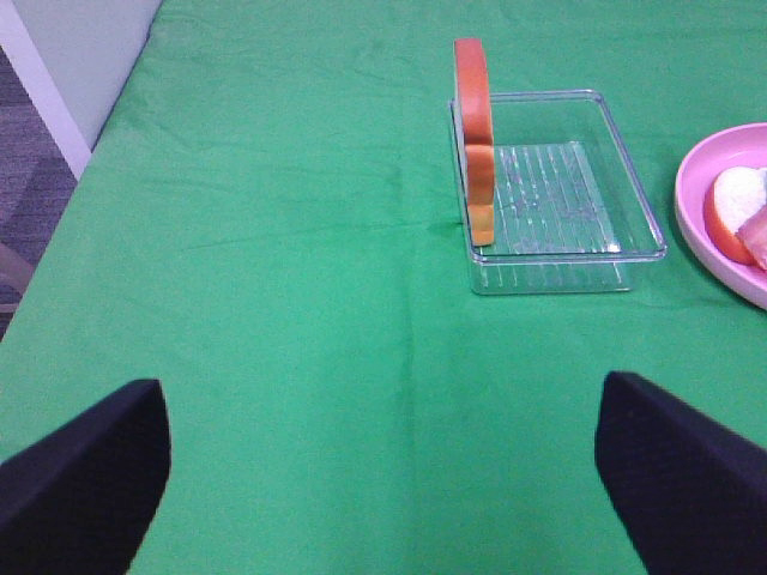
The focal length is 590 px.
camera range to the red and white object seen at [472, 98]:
0.396 m
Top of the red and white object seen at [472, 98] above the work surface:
0.134 m
